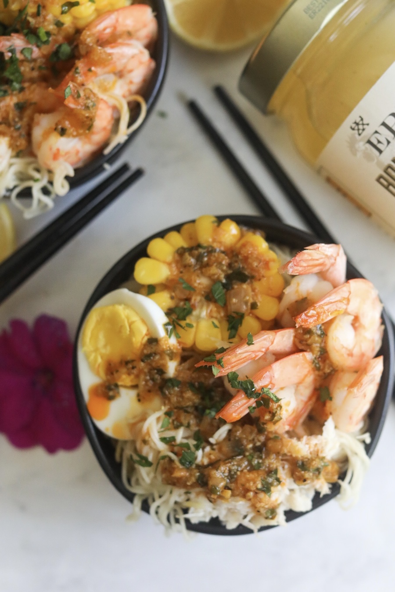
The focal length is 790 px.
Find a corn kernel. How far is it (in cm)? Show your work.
Location: (150, 271)
Edges: (134, 270), (169, 272)
Size in the image = √((169 - 134)² + (272 - 270)²) = 35 px
Physical size ≈ 1.3 cm
Distance = focal length · physical size / size in the image = 790 · 1.3 / 35 = 29.3 cm
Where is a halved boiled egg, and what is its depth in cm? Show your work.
Location: (123, 361)
Edges: (116, 438), (131, 292)
Size in the image = √((131 - 116)² + (438 - 292)²) = 147 px
Physical size ≈ 5.3 cm
Distance = focal length · physical size / size in the image = 790 · 5.3 / 147 = 28.5 cm
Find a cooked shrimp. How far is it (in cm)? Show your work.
Location: (254, 349)
Edges: (196, 366), (293, 335)
Size in the image = √((293 - 196)² + (366 - 335)²) = 102 px
Physical size ≈ 3.5 cm
Distance = focal length · physical size / size in the image = 790 · 3.5 / 102 = 27.1 cm
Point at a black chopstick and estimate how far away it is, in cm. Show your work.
Location: (274, 167)
Edges: (215, 86), (328, 242)
Size in the image = √((328 - 215)² + (242 - 86)²) = 193 px
Physical size ≈ 8.7 cm
Distance = focal length · physical size / size in the image = 790 · 8.7 / 193 = 35.6 cm
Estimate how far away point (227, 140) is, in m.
0.36
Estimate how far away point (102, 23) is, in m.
0.29
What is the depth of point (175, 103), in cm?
36.5
